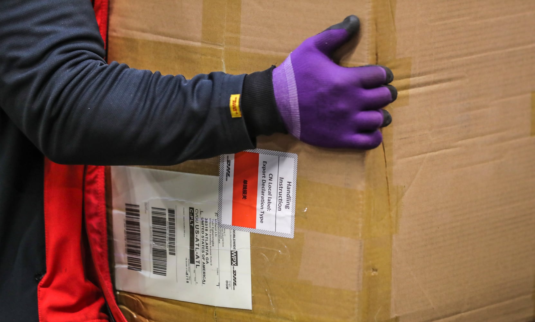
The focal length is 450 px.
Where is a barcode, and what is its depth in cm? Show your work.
Pixel: (133, 237)
Endpoints: (130, 203), (134, 270)
Apparent span = sqrt((134 - 130)^2 + (270 - 203)^2) = 67 px
Actual span: about 8.3 cm
Depth = focal length * actual span / apparent span = 450 * 8.3 / 67 = 55.7 cm
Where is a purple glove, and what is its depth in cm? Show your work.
Pixel: (333, 94)
Endpoints: (295, 50), (377, 145)
Apparent span = sqrt((377 - 295)^2 + (145 - 50)^2) = 125 px
Actual span: about 12.4 cm
Depth = focal length * actual span / apparent span = 450 * 12.4 / 125 = 44.6 cm
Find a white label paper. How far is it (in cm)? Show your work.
Pixel: (176, 239)
Endpoints: (111, 174), (250, 309)
Apparent span = sqrt((250 - 111)^2 + (309 - 174)^2) = 194 px
Actual span: about 23.1 cm
Depth = focal length * actual span / apparent span = 450 * 23.1 / 194 = 53.6 cm
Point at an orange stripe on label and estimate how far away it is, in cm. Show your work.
Pixel: (245, 189)
Endpoints: (243, 226), (246, 152)
Apparent span = sqrt((246 - 243)^2 + (226 - 152)^2) = 74 px
Actual span: about 8.3 cm
Depth = focal length * actual span / apparent span = 450 * 8.3 / 74 = 50.5 cm
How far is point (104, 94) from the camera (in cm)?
44.3
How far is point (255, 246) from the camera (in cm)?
51.2
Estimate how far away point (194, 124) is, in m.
0.449
